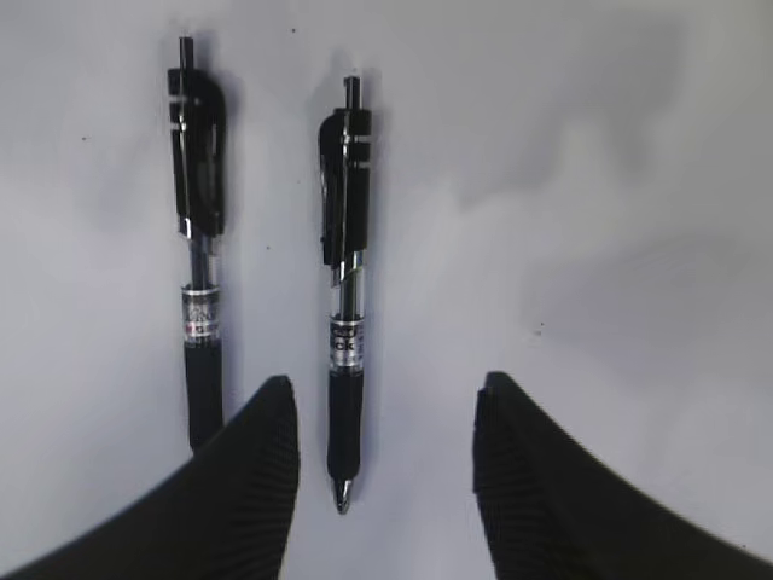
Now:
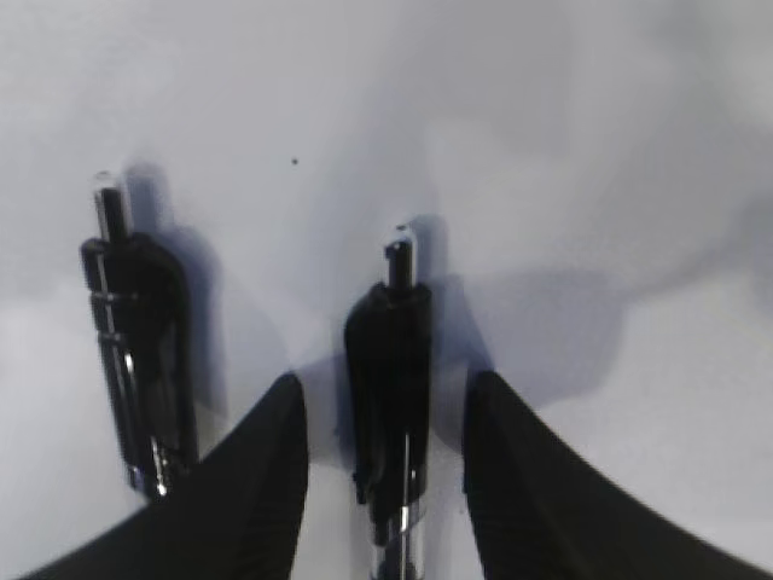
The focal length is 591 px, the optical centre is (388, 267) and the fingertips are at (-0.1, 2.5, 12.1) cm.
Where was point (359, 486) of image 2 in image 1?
[325, 247]
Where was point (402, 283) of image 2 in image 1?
[354, 103]
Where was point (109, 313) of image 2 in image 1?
[181, 110]
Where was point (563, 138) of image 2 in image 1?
out of view
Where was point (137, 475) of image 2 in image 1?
[187, 224]
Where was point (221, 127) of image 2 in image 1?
out of view
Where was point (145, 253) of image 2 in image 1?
[205, 75]
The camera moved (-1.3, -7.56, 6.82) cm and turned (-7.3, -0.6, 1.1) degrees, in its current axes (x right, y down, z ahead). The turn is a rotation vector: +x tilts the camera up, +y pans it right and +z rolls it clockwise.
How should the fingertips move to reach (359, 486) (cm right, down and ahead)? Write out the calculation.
Match in image 1: (325, 247)
Lens distortion: small
With the camera's turn undone = (325, 247) rotated by (7.3, 0.6, -1.1) degrees = (329, 172)
Disparity in y = 172 - 486 = -314 px
Pixels from centre = 172 - 267 = -95 px
Depth = (focal length · move down - pixels from centre · move ahead) / disparity = (591 · (-7.56) - (-95) · 6.82) / (-314) = (-4467.96 - (-647.9)) / (-314) = -3820.06 / (-314) = 12.2 cm
Right of the camera = (x - centre x) · depth / focal length = (359 - 388) · 12.2 / 591 = -0.6 cm
Down from the camera = (y - centre y) · depth / focal length = (486 - 267) · 12.2 / 591 = 4.5 cm
From the fingertips = (right, down, depth) - fingertips = (-0.6, 4.5, 12.2) - (-0.1, 2.5, 12.1) = (-0.5, 2.0, 0.1) cm
Between the fingers? no
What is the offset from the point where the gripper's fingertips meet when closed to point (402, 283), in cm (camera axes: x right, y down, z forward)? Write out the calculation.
Match in image 1: (354, 103)
Lens distortion: small
With the camera's turn undone = (354, 103) rotated by (7.3, 0.6, -1.1) degrees = (355, 19)
Disparity in y = 19 - 283 = -264 px
Pixels from centre = 19 - 267 = -248 px
Depth = (focal length · move down - pixels from centre · move ahead) / disparity = (591 · (-7.56) - (-248) · 6.82) / (-264) = (-4467.96 - (-1691.36)) / (-264) = -2776.6 / (-264) = 10.5 cm
Right of the camera = (x - centre x) · depth / focal length = (402 - 388) · 10.5 / 591 = 0.2 cm
Down from the camera = (y - centre y) · depth / focal length = (283 - 267) · 10.5 / 591 = 0.3 cm
From the fingertips = (right, down, depth) - fingertips = (0.2, 0.3, 10.5) - (-0.1, 2.5, 12.1) = (0.3, -2.2, -1.6) cm
Between the fingers? no
